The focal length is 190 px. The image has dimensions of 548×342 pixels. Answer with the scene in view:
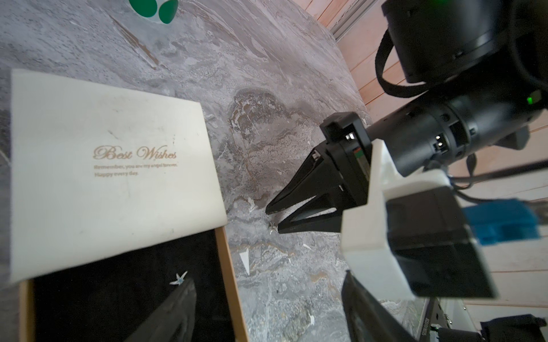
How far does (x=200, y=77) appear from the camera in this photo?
20.5 centimetres

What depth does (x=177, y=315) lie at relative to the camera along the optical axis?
7.5 centimetres

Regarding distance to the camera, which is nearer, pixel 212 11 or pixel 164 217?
pixel 164 217

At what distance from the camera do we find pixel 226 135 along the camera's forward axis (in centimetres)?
20.0

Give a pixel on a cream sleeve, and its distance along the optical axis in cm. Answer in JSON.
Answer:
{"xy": [113, 166], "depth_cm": 10.0}

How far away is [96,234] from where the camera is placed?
0.087 m

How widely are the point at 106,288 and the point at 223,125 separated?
0.151 meters

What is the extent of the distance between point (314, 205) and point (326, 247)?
0.353 ft

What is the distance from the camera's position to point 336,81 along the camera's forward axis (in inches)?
18.80

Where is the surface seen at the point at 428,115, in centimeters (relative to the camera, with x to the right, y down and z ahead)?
(11.5, -4.0, 13.8)

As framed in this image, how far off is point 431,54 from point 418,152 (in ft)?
0.192

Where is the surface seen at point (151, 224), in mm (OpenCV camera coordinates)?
(-62, 25, 102)

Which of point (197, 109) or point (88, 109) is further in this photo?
point (197, 109)

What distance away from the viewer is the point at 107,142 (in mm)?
102

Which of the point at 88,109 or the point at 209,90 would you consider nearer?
the point at 88,109

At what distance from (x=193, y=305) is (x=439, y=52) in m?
0.192

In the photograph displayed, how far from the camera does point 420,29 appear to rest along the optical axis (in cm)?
11.7

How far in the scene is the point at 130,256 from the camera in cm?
10.4
